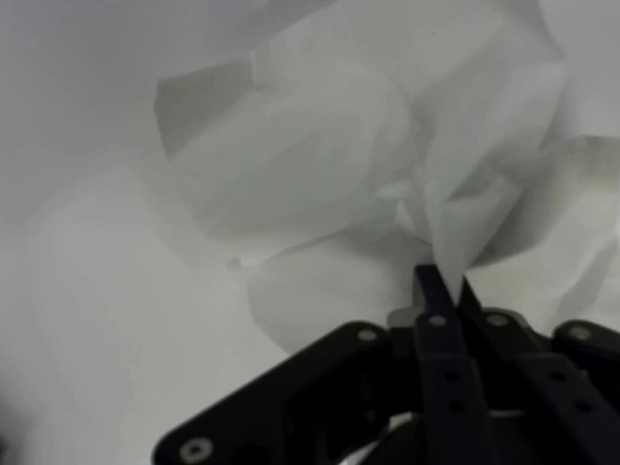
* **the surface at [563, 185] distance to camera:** 14.6 cm
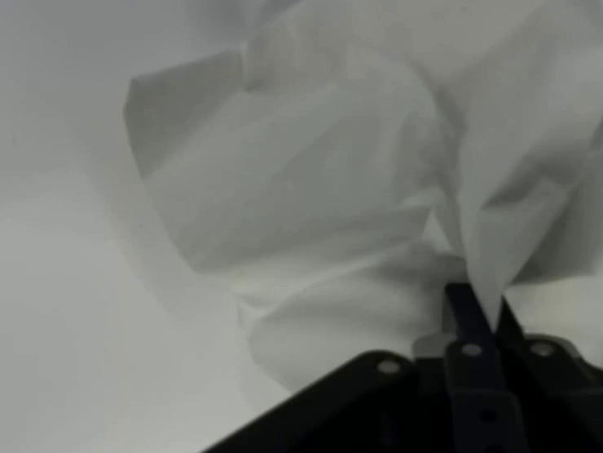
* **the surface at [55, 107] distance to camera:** 16.5 cm
